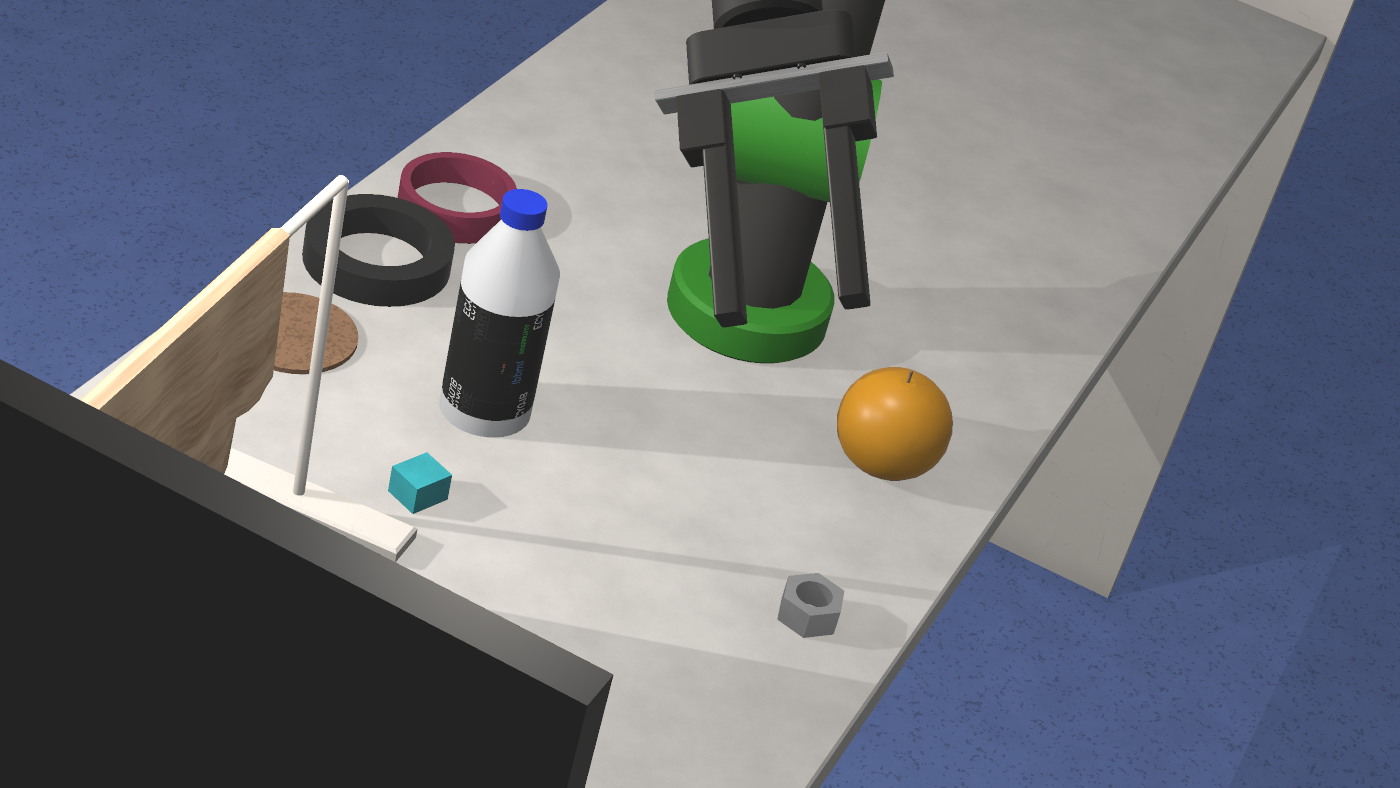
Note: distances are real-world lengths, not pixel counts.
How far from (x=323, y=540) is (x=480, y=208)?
1.039 meters

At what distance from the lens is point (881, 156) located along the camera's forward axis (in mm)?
2127

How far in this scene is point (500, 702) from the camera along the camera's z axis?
897mm

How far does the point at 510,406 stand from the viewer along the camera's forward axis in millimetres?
1702

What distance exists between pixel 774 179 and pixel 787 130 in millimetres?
43

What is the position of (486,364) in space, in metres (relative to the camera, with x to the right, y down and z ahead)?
(-0.145, -0.020, 1.676)

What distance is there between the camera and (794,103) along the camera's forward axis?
5.702 ft

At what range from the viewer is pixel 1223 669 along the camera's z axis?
2892 millimetres

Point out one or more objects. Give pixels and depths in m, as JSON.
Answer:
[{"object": "bottle", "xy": [501, 322], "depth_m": 1.654}]

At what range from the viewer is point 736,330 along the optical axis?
1827 millimetres

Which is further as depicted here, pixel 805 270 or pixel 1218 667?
pixel 1218 667

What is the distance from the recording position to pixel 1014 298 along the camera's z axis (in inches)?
78.43

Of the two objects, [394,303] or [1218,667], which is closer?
[394,303]

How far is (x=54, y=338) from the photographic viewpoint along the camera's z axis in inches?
115.43

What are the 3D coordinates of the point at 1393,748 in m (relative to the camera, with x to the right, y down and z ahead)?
(0.800, 0.409, 2.843)

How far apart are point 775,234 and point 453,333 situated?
0.865ft

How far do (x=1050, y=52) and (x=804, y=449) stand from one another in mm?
723

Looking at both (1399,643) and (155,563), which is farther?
(1399,643)
